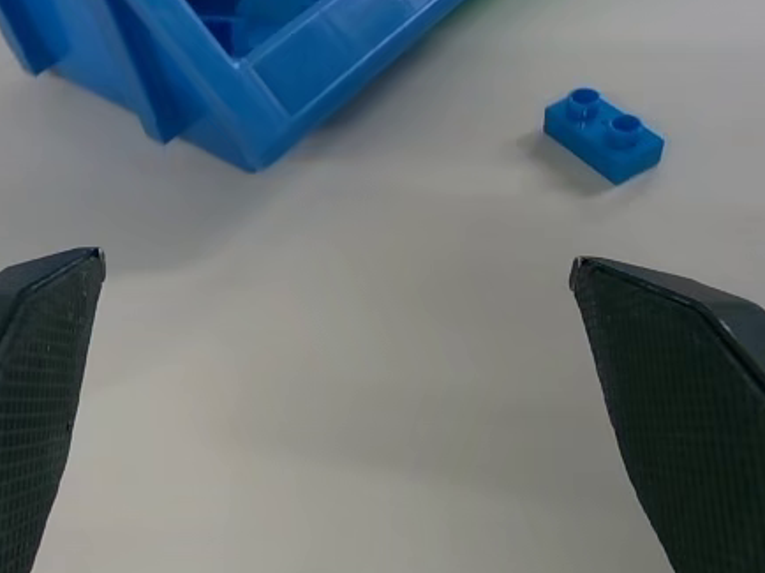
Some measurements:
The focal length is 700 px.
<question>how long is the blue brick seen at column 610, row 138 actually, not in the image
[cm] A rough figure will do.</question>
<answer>I make the blue brick seen at column 610, row 138 about 3 centimeters.</answer>
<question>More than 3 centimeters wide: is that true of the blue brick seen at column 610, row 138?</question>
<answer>No.</answer>
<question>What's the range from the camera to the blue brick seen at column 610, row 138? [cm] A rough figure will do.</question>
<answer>Maybe 20 centimeters.</answer>
